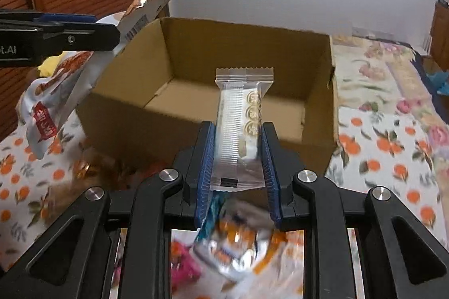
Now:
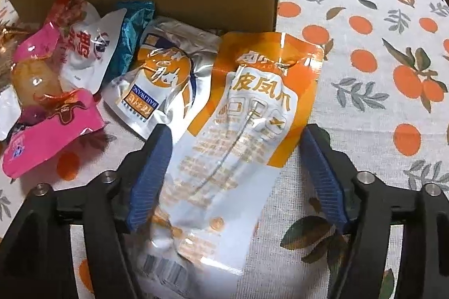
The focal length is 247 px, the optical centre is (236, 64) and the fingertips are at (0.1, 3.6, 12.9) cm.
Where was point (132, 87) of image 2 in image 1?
[219, 247]
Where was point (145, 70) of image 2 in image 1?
[228, 238]
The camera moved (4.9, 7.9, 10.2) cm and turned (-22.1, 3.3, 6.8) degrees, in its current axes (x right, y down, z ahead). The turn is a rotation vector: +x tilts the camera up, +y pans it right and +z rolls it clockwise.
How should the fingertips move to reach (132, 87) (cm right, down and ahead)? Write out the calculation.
Match in image 1: (219, 247)
Lens distortion: too large to triangulate
Estimated depth ≈ 13.6 cm
Right of the camera ≈ -6.1 cm
Down from the camera ≈ 1.3 cm
From the fingertips = (right, down, depth) − fingertips = (-6.1, 1.3, 13.6) − (0.1, 3.6, 12.9) = (-6.2, -2.3, 0.7) cm
Would closing now pinch that exact spot? no
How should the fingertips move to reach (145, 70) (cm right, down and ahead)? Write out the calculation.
Match in image 1: (228, 238)
Lens distortion: too large to triangulate
Estimated depth ≈ 14.1 cm
Right of the camera ≈ -5.4 cm
Down from the camera ≈ 0.3 cm
From the fingertips = (right, down, depth) − fingertips = (-5.4, 0.3, 14.1) − (0.1, 3.6, 12.9) = (-5.5, -3.3, 1.2) cm
Would closing now pinch that exact spot? no
